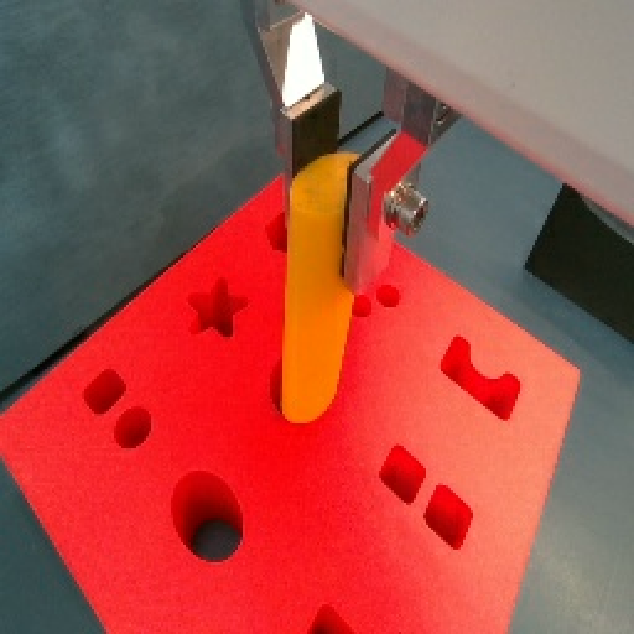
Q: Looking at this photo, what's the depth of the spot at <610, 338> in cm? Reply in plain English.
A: 30.8cm or so.
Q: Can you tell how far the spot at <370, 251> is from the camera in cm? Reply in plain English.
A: The depth is 12.7cm.
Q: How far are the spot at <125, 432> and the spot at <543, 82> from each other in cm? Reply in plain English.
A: Looks like 20.7cm.
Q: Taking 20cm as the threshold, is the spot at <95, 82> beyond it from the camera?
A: Yes
